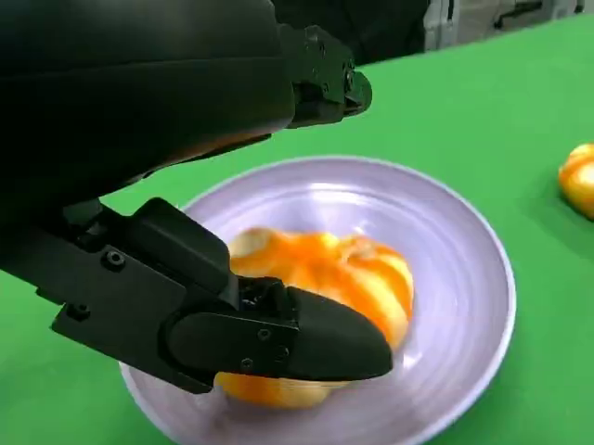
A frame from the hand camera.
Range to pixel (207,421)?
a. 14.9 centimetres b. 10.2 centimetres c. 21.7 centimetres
a.
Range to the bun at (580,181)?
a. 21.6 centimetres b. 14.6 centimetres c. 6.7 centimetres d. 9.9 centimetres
a.
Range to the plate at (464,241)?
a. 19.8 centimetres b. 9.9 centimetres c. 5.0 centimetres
a.
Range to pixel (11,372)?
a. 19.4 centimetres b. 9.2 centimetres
a.
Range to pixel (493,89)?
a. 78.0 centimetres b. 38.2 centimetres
b.
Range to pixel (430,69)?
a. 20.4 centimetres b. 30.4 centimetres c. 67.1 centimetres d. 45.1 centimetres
d.
